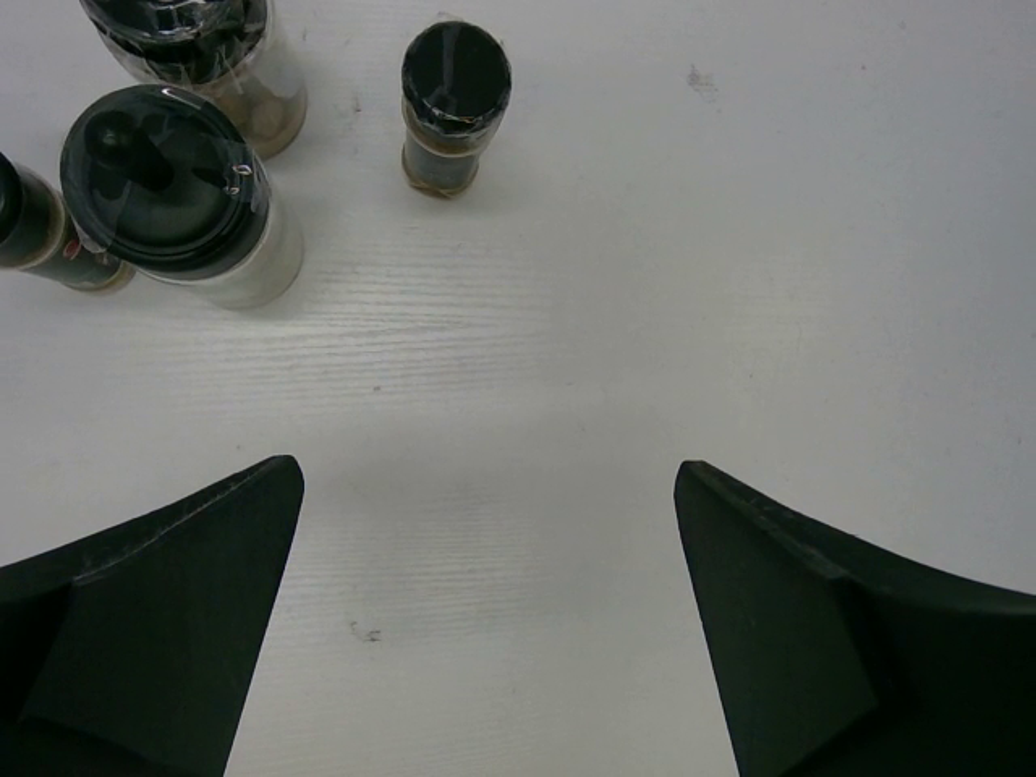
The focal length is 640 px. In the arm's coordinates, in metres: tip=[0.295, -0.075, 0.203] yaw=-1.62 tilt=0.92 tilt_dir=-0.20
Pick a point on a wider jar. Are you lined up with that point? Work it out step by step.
Wider jar: pixel (167, 190)
Spot straight below the gripper: (429, 438)
Error right in the image: about -0.095 m
Error up in the image: about 0.086 m
Image right, in the arm's axes = (cos(yaw), sin(yaw)) = (cos(-1.62), sin(-1.62)) = (-0.049, -0.999)
Image up, in the arm's axes = (-sin(yaw), cos(yaw)) = (0.999, -0.049)
Move = error right * image right + error up * image up = -0.095 * (-0.049, -0.999) + 0.086 * (0.999, -0.049) = (0.091, 0.091) m
Target = tip + move = (0.295, -0.075) + (0.091, 0.091) = (0.386, 0.016) m
Length of the move = sqrt(0.091^2 + 0.091^2) = 0.129 m
Lined up (within 0.02 m)? 0.129 >= 0.02, so no
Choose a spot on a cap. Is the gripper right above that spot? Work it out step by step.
Cap: pixel (455, 63)
Spot straight below the gripper: (429, 438)
Error right in the image: about -0.001 m
Error up in the image: about 0.141 m
Image right, in the arm's axes = (cos(yaw), sin(yaw)) = (cos(-1.62), sin(-1.62)) = (-0.049, -0.999)
Image up, in the arm's axes = (-sin(yaw), cos(yaw)) = (0.999, -0.049)
Move = error right * image right + error up * image up = -0.001 * (-0.049, -0.999) + 0.141 * (0.999, -0.049) = (0.141, -0.006) m
Target = tip + move = (0.295, -0.075) + (0.141, -0.006) = (0.436, -0.081) m
Length of the move = sqrt(0.141^2 + (-0.006)^2) = 0.141 m
Lined up (within 0.02 m)? 0.141 >= 0.02, so no
